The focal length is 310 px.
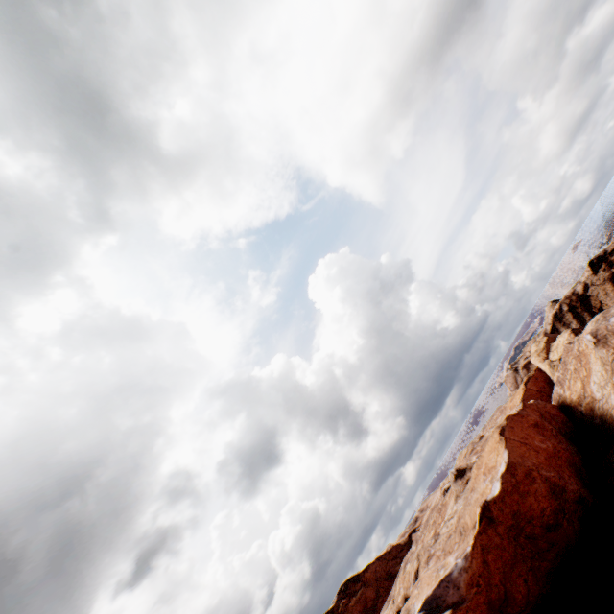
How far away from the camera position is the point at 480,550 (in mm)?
23203

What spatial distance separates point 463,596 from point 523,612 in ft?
16.0

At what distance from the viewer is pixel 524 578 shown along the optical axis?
23328 millimetres

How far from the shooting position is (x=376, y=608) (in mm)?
54438

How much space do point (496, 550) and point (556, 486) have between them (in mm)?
8679

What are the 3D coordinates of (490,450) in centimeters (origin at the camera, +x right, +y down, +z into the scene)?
(1949, 1521, 3256)

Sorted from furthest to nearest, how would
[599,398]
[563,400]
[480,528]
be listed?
[563,400] → [599,398] → [480,528]

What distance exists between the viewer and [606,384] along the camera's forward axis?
34.4 m

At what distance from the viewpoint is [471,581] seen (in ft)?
72.4

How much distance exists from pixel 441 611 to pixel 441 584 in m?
1.55

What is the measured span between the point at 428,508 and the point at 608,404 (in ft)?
186

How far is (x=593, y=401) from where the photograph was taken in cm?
3656

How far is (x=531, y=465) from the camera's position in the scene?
2783cm

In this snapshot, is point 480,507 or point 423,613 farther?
point 480,507

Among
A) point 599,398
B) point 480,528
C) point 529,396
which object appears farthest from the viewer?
point 529,396

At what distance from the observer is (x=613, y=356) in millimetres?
33031

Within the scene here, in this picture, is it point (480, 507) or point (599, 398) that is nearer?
point (480, 507)

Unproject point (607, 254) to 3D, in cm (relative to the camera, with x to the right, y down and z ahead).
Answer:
(5584, -971, 5700)

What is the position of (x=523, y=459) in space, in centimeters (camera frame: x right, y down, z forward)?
(1981, 1392, 2811)

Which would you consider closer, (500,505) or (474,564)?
(474,564)

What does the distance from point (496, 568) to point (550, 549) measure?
5.90 metres

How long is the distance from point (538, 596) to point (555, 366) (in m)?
38.9

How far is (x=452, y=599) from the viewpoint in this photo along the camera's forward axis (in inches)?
856
